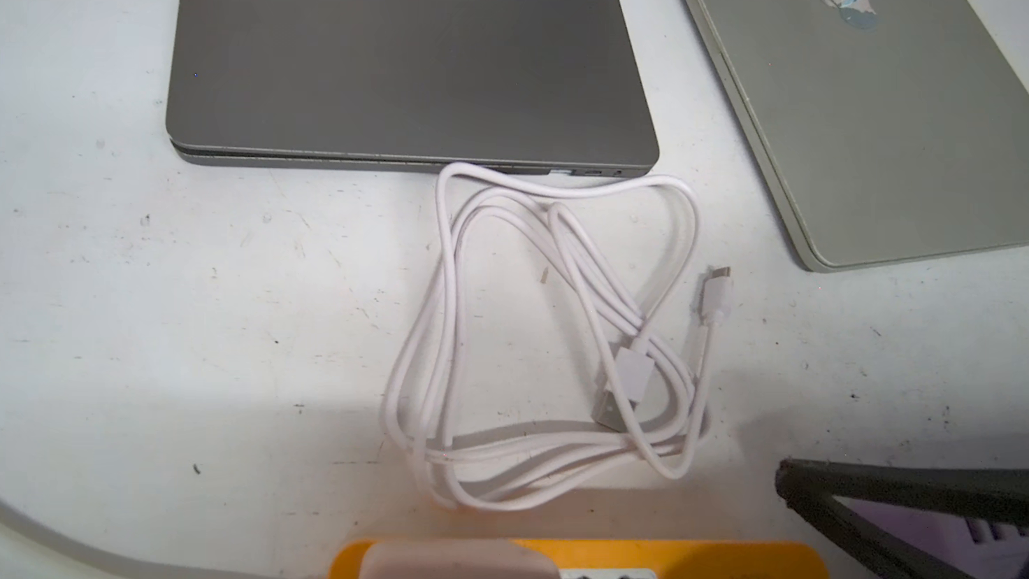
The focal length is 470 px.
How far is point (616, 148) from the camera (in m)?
0.216
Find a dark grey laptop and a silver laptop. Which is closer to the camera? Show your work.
Dark grey laptop: at (417, 52), depth: about 21.2 cm
Silver laptop: at (911, 156), depth: about 25.0 cm
Compare the depths: 21.2 < 25.0
Closer: dark grey laptop
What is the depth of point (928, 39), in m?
0.286
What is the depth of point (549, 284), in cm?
20.0
